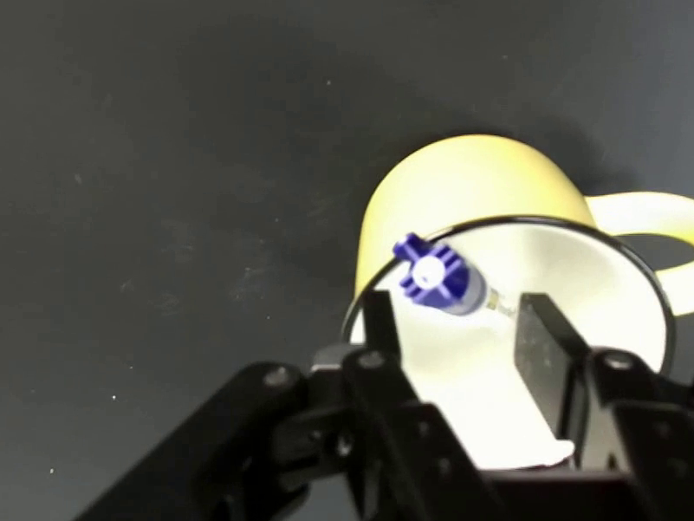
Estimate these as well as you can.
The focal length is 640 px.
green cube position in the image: no green cube in view
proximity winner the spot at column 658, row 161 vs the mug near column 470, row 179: the mug near column 470, row 179
